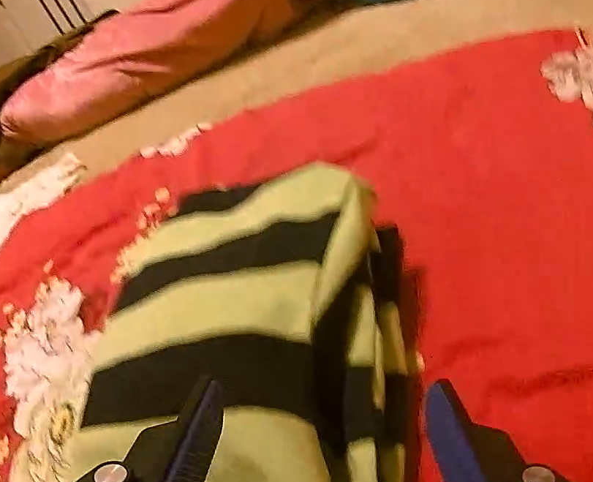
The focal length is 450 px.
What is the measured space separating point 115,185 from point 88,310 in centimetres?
20.6

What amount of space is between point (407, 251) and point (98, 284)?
320mm

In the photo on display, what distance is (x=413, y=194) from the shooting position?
33.2 centimetres

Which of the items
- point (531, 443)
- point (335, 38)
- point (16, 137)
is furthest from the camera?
point (16, 137)

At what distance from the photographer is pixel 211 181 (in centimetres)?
46.7

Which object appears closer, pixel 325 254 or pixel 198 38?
pixel 325 254

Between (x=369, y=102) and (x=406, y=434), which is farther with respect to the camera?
(x=369, y=102)

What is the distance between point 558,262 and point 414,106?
9.17 inches

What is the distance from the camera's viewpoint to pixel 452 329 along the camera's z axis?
0.240 meters

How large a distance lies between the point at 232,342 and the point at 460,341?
0.124 m

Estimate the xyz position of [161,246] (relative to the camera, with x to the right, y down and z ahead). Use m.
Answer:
(-0.094, 0.003, 0.303)

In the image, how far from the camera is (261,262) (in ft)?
0.797

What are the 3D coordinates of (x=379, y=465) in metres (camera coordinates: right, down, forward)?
(0.035, 0.097, 0.175)

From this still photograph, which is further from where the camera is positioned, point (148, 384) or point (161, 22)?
point (161, 22)

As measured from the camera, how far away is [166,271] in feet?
0.916

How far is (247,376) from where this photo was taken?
0.639 ft

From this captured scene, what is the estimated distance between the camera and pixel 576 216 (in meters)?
0.255

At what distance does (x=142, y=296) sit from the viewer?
274 millimetres

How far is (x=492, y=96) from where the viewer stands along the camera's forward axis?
14.86 inches

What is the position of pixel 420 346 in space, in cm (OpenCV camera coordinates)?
(7.0, 5.9, 24.3)

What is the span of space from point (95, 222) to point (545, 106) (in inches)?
20.03

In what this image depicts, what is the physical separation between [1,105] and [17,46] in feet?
8.286

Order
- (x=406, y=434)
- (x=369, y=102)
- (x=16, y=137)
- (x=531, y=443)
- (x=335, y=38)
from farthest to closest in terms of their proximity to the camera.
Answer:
(x=16, y=137)
(x=335, y=38)
(x=369, y=102)
(x=406, y=434)
(x=531, y=443)
